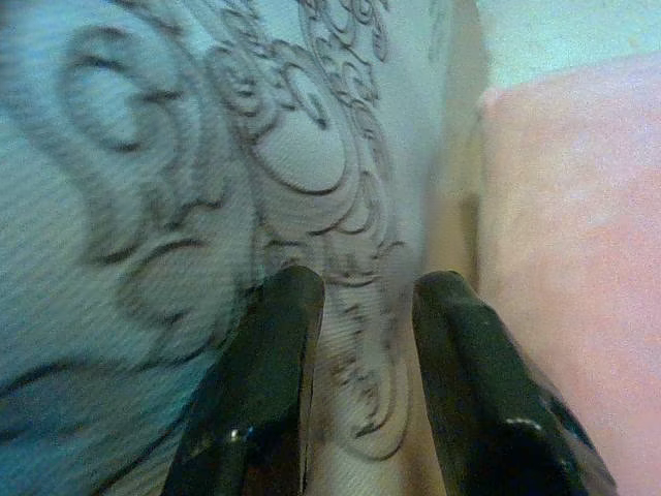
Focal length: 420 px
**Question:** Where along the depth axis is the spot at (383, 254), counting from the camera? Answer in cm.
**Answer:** It's roughly 14.4 centimetres from the lens.

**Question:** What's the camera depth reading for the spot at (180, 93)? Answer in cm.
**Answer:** 7.8 centimetres.

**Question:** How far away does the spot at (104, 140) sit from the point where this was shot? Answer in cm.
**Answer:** Depth: 6.7 centimetres.

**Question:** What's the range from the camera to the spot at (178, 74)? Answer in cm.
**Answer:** The camera is 7.9 centimetres from the spot at (178, 74).

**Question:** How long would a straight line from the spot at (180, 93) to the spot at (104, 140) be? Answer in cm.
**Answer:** Somewhere around 1.8 centimetres.

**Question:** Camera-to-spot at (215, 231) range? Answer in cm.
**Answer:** That's 8.3 centimetres.

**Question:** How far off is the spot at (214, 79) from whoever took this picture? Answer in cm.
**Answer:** 8.7 centimetres.

